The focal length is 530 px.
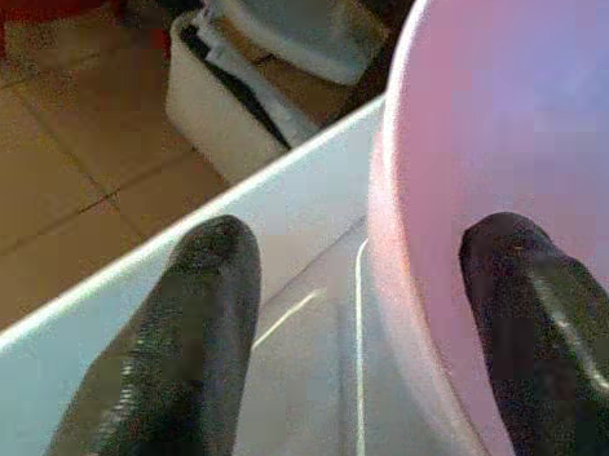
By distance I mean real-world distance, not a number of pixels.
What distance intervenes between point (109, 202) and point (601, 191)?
0.857 metres

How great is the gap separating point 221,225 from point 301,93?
730 millimetres

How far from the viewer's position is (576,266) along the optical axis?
0.241 ft

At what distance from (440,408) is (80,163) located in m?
0.947

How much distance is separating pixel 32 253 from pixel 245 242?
83.4 centimetres

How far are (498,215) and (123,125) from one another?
97.3cm

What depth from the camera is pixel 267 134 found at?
0.804m

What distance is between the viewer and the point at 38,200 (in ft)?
2.830

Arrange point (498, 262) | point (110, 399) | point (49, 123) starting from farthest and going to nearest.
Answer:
point (49, 123) → point (498, 262) → point (110, 399)

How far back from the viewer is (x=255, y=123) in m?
0.808

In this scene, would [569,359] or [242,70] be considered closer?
[569,359]

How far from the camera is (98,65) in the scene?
101.6 centimetres

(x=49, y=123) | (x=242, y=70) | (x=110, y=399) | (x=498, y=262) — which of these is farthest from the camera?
(x=49, y=123)

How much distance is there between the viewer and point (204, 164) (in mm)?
987

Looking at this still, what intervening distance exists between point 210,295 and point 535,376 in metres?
0.046

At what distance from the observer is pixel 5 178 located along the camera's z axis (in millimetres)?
865

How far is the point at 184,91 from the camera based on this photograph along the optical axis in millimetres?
914

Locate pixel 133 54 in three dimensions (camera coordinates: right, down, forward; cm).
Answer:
(-34.3, -35.0, 105.4)

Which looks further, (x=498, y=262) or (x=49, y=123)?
(x=49, y=123)

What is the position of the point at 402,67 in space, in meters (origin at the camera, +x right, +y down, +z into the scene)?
(0.015, -0.025, 0.079)

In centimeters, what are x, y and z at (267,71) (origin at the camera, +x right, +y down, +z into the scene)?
(-5.6, -24.0, 79.3)

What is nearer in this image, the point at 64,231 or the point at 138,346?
the point at 138,346

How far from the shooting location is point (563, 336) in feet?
0.210
